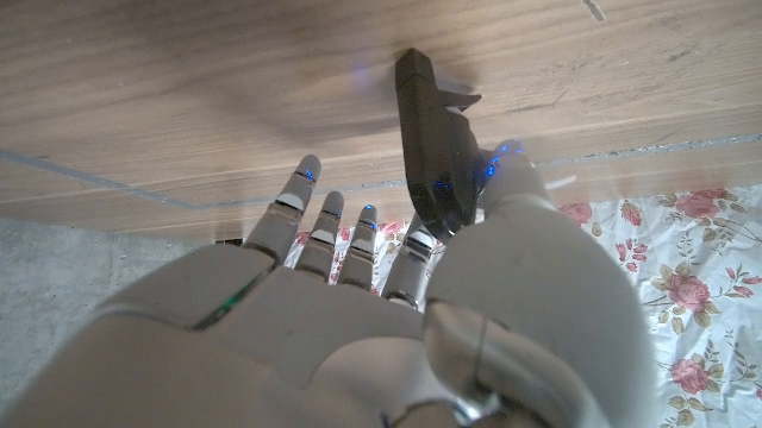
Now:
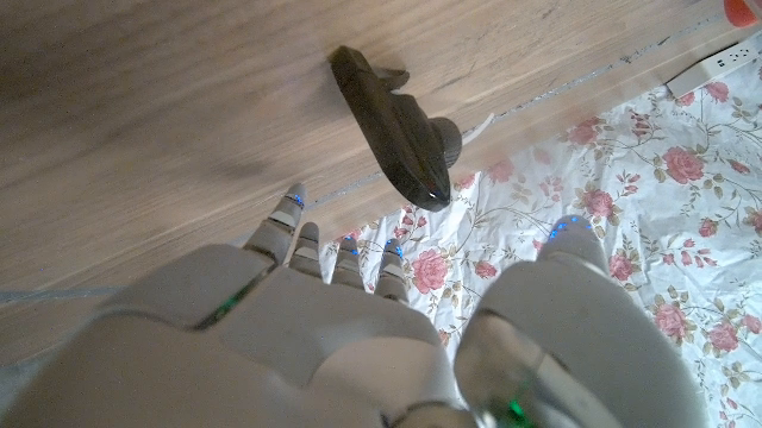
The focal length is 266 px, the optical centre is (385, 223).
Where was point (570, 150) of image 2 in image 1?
[672, 219]
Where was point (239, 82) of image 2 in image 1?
[301, 60]
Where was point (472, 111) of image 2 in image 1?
[548, 144]
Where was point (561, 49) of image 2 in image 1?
[689, 101]
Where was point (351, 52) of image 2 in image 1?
[416, 55]
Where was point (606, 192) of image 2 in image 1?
[704, 282]
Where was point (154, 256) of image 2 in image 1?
[215, 188]
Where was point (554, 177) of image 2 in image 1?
[638, 243]
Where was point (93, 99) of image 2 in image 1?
[176, 49]
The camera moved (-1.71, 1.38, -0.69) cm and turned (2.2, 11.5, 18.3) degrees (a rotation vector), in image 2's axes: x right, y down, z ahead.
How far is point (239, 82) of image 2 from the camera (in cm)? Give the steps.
Same point in image 1: (301, 60)
Lens distortion: small, but non-square pixels can throw off triangulation
Depth ~ 12.7 cm
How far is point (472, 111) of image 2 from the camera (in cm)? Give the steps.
Same point in image 1: (548, 144)
Lens distortion: small, but non-square pixels can throw off triangulation
Depth ~ 27.8 cm
